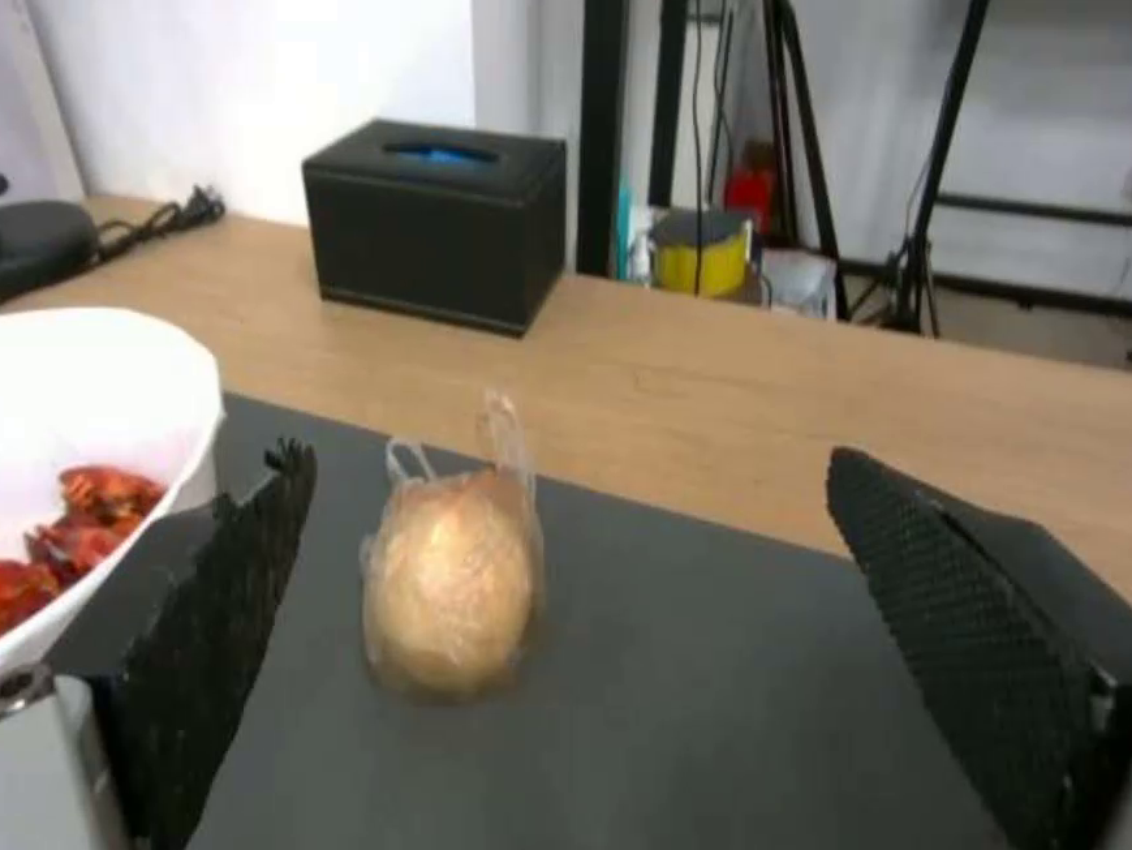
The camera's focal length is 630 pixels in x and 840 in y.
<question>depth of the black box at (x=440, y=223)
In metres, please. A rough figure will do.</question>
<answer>Depth: 0.50 metres.</answer>
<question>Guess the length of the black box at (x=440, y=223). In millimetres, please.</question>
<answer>My estimate is 223 millimetres.</answer>
